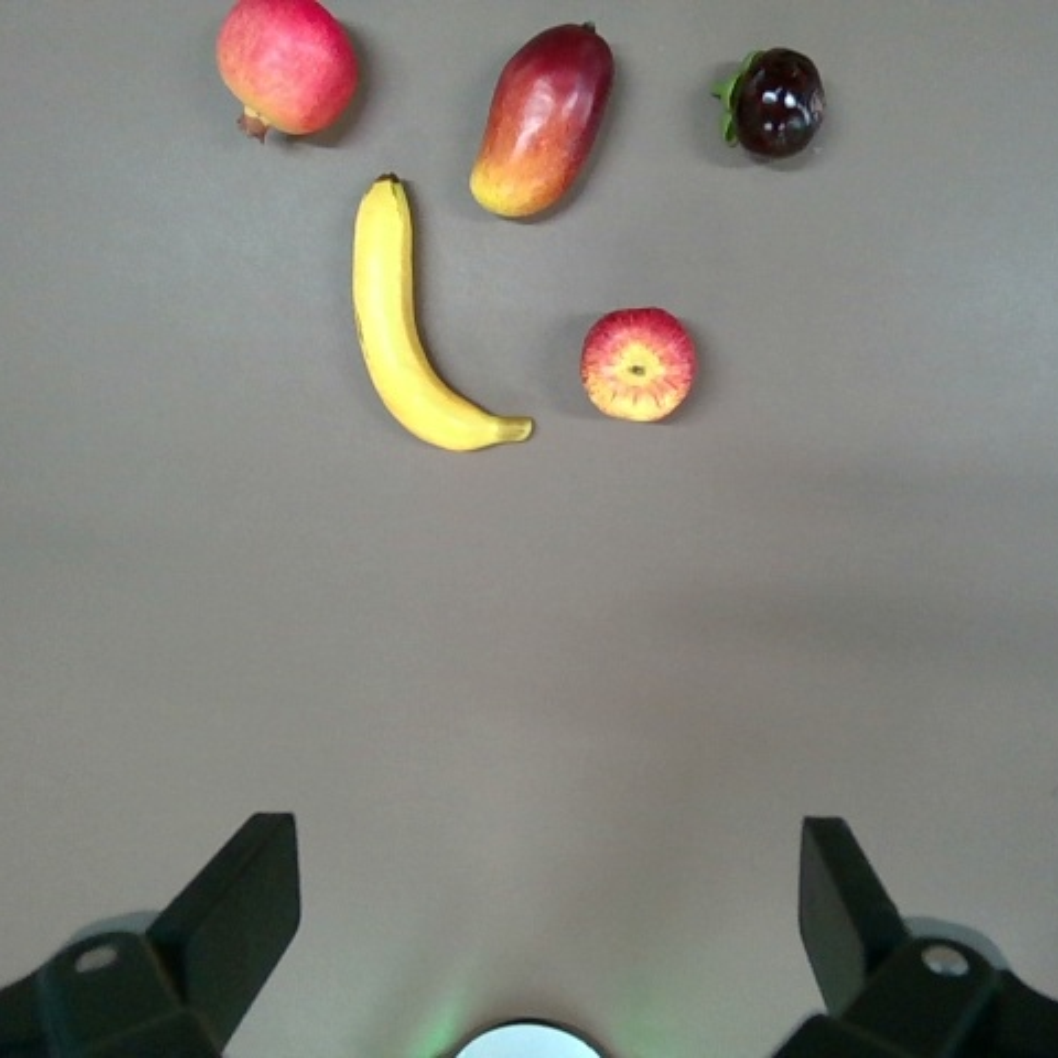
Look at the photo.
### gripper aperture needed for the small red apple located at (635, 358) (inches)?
roughly 2.8 in

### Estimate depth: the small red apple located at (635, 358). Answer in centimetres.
roughly 53.2 cm

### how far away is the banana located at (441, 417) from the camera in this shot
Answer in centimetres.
roughly 57.5 cm

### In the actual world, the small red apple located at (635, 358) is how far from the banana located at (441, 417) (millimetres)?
roughly 139 mm

